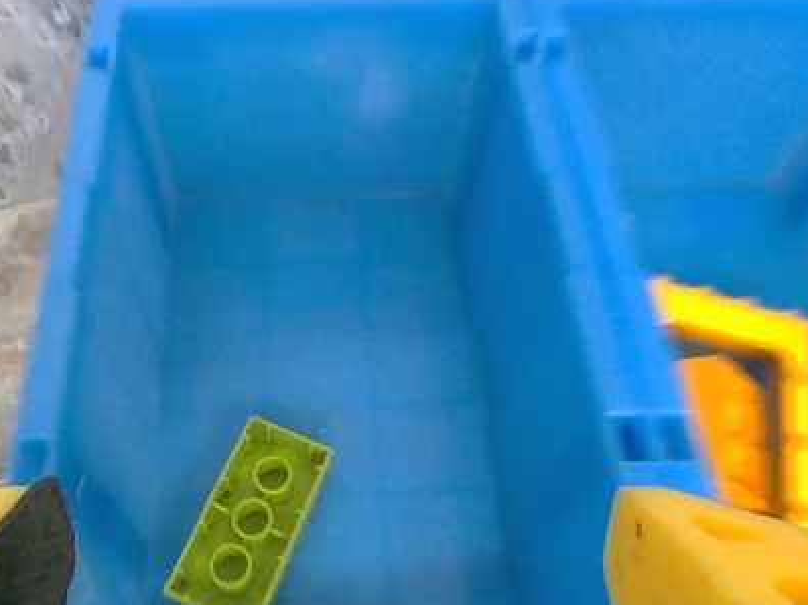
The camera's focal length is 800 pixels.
(1) which way does the divider at column 555, row 252 need to move to get to the blue tray at column 291, row 5? left or right?
Solution: left
(2) With a reach of 40 cm from the fingertips, would the gripper be unable to touch the lime green brick at column 250, row 526 without moving the arm? Return a boolean.
Solution: false
(3) In which vertical direction, as seen in the image, should the gripper move to get farther from the blue tray at column 291, row 5?
Solution: down
(4) With the divider at column 555, row 252 as the fixed target, is the blue tray at column 291, row 5 moved down or up in the image?
Solution: down
